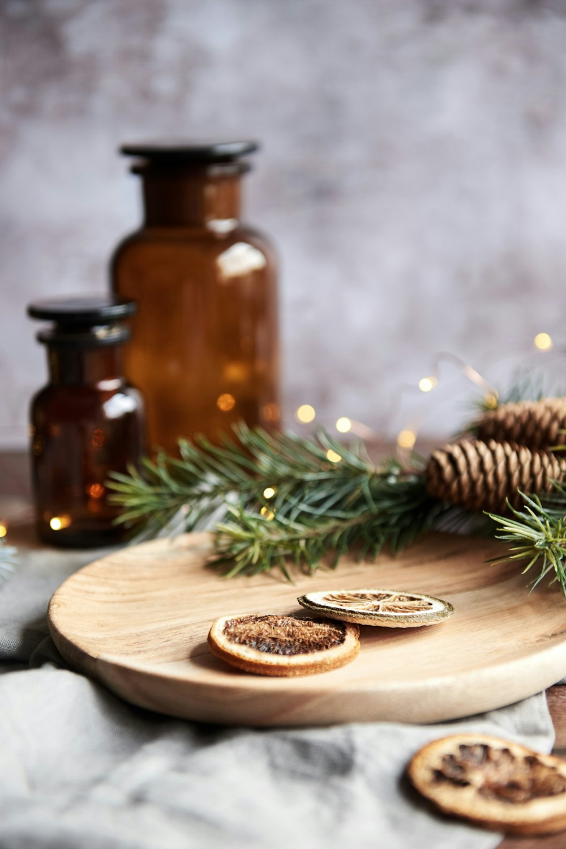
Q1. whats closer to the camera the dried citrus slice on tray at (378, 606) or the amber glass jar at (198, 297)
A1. the dried citrus slice on tray

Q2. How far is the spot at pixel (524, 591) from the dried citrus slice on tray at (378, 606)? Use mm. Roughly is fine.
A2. ~66 mm

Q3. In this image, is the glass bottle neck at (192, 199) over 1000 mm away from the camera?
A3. no

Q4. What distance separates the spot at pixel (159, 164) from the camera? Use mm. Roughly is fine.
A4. ~646 mm

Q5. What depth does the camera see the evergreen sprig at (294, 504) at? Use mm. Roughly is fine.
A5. ~584 mm

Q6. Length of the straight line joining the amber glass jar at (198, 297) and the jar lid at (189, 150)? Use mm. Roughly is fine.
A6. ~71 mm

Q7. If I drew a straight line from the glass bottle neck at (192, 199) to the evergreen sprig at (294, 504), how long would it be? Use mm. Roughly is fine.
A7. ~170 mm

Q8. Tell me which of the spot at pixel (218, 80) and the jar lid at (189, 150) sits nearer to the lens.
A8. the jar lid at (189, 150)

